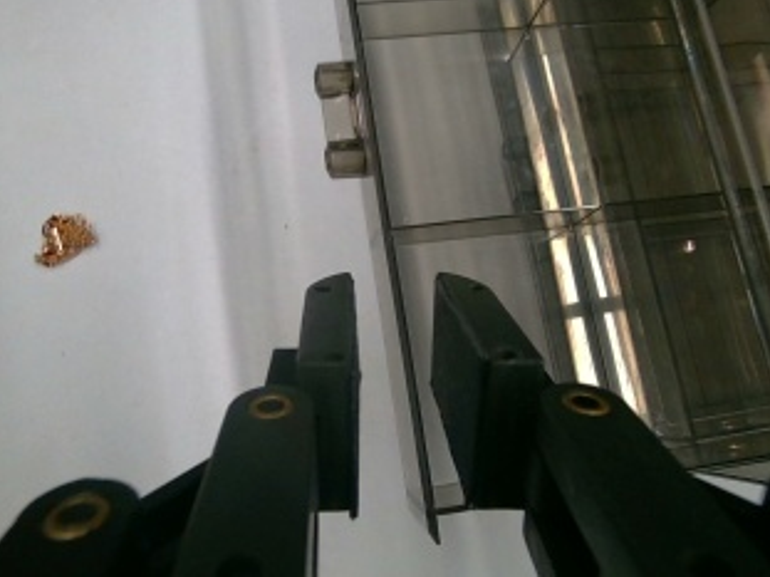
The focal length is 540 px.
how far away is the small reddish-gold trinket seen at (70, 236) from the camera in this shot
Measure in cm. Around 21.3 cm.
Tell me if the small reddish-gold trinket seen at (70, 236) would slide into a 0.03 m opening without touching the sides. Yep.
